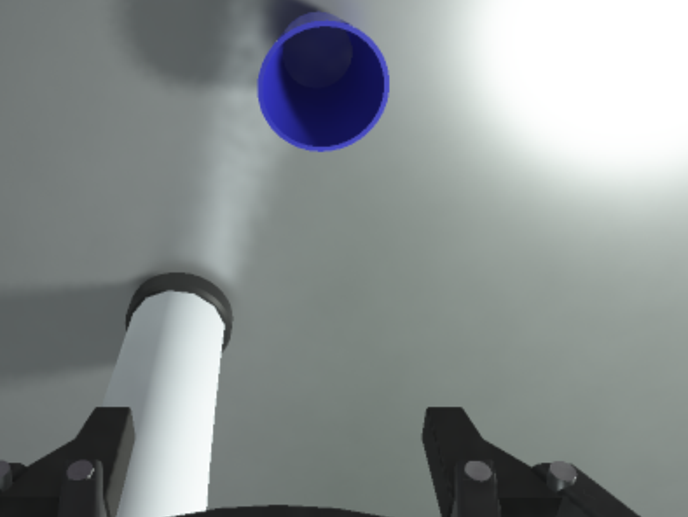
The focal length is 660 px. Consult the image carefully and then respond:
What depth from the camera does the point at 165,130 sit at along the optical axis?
0.471 metres

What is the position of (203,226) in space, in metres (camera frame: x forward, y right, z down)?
(0.514, -0.113, -0.026)

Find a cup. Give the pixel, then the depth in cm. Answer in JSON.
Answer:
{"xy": [323, 84], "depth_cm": 46.0}

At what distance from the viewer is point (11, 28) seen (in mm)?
425

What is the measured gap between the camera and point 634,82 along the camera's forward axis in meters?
0.484

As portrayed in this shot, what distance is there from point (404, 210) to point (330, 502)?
0.347 metres

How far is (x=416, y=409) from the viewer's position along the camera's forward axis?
0.632 meters

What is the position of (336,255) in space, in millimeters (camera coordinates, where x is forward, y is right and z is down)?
(538, -8, -2)

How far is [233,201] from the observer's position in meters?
0.505

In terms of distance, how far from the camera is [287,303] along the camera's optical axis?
558 millimetres

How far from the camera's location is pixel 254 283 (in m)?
0.546

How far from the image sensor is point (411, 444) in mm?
656
